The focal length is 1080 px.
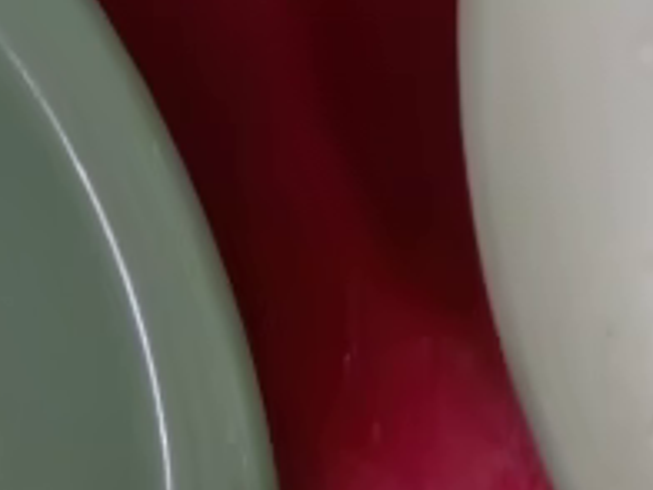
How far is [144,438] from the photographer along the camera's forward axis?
0.357 ft

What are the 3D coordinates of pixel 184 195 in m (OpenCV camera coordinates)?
(-0.014, -0.005, 0.104)

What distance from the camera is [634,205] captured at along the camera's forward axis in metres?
0.094

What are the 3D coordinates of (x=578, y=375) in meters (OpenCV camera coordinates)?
(0.022, 0.011, 0.095)

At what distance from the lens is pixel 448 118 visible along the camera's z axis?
103 millimetres

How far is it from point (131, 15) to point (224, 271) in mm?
26

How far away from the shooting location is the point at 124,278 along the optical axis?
105mm

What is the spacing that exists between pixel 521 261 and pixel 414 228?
15 mm

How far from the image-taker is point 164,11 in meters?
0.102

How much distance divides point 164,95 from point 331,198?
1.9 cm

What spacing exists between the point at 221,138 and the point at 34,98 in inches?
0.71

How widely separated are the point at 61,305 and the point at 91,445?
0.049ft

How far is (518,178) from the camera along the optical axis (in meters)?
0.091

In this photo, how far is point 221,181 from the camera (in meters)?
0.105

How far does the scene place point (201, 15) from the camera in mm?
102

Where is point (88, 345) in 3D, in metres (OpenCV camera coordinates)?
(-0.024, 0.010, 0.107)

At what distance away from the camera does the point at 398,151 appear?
103 millimetres

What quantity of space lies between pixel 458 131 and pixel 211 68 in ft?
0.079
